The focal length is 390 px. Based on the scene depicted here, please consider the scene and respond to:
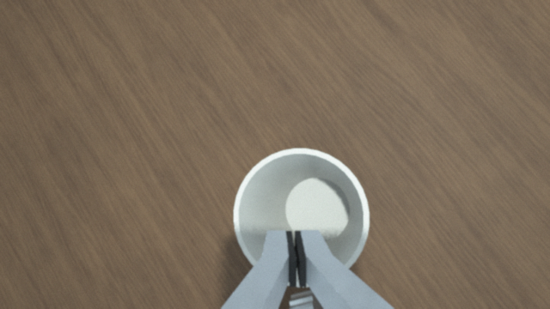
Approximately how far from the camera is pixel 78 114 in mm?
371

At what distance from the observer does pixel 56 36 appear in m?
0.385

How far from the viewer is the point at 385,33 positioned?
0.309 meters

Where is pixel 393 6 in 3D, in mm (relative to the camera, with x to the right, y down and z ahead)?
(93, -117, 309)

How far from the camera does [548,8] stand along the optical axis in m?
0.283

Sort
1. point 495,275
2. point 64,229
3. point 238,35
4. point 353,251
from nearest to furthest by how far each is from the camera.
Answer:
point 353,251, point 495,275, point 238,35, point 64,229

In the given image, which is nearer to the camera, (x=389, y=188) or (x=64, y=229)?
(x=389, y=188)

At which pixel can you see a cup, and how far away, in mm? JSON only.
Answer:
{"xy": [302, 203], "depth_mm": 309}

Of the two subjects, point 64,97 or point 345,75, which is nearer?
point 345,75

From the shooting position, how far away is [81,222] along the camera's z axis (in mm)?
360

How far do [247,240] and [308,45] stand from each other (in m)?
0.171

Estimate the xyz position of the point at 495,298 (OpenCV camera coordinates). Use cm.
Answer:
(15.4, 10.1, 27.5)

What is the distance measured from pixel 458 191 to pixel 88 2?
0.371 m

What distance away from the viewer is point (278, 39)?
0.330 metres

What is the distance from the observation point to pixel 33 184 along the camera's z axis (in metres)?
0.376

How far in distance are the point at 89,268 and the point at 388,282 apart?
0.847ft

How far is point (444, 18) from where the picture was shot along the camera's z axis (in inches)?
11.79

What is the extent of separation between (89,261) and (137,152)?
10.7 centimetres
